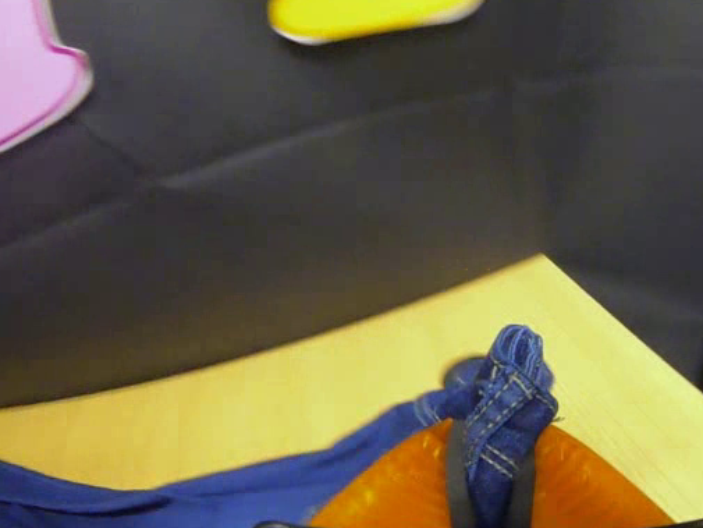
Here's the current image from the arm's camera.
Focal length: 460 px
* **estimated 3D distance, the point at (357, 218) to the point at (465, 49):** 157 millimeters
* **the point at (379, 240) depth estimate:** 350 millimeters
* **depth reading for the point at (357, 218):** 332 millimeters
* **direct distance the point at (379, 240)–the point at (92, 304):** 256 millimeters
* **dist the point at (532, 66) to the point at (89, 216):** 342 millimeters
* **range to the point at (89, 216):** 284 millimeters
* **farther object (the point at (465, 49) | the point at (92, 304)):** The point at (92, 304)
